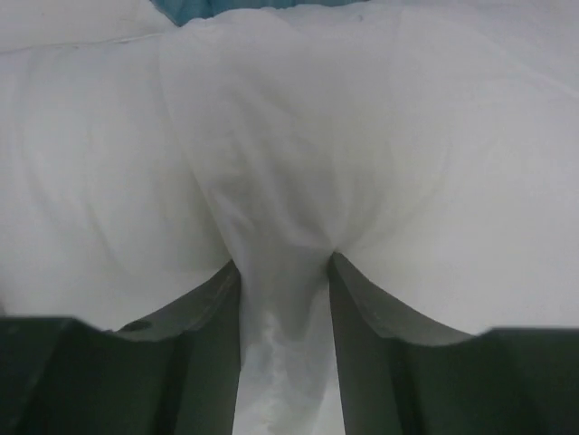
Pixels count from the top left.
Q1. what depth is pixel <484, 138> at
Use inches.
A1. 6.6 in.

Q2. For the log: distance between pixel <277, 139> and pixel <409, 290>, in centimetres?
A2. Just about 9.0 cm.

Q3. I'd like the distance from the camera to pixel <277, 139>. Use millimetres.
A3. Approximately 158 mm.

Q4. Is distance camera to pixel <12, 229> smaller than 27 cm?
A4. Yes

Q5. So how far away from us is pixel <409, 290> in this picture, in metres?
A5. 0.157 m from the camera.

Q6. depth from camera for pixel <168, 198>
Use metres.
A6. That's 0.162 m.

